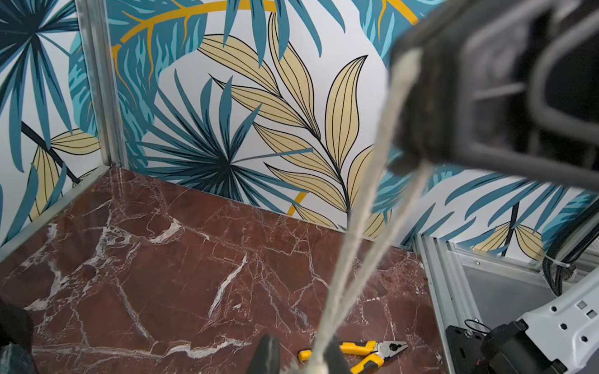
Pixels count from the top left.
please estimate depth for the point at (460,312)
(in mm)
Seen from the camera, the point at (460,312) lies at a depth of 582 millimetres.
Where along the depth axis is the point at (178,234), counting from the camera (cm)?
From the viewpoint of this photo, the point at (178,234) is 57.2 centimetres away.
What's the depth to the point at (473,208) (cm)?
The point at (473,208) sits 67.0 centimetres from the camera.
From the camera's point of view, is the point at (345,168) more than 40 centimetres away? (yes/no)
yes
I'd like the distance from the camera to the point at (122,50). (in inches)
The distance between the lens and the point at (122,50) is 22.9 inches.
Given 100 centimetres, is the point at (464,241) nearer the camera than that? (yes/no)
yes
